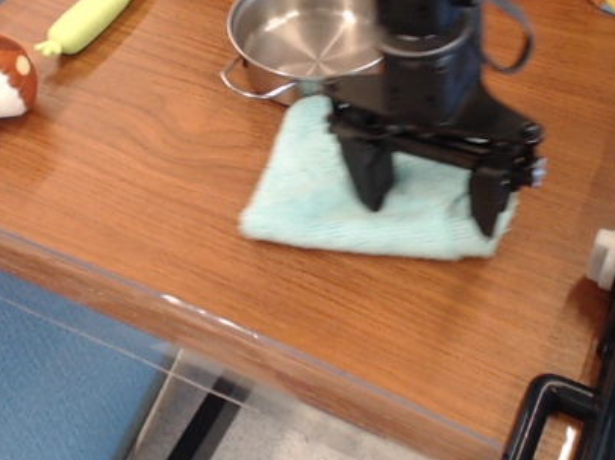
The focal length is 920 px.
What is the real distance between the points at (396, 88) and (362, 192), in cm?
7.5
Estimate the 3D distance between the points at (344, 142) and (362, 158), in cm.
1.1
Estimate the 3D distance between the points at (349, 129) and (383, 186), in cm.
4.8
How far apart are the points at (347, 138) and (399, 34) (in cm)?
7.1
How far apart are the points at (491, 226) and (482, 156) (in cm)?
3.5
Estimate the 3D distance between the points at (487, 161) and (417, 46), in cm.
6.8
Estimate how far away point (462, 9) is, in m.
0.35
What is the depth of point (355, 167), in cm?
42.4
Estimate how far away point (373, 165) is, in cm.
42.9
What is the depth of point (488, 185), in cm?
38.9
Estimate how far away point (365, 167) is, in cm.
42.1
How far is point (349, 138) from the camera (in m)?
0.41
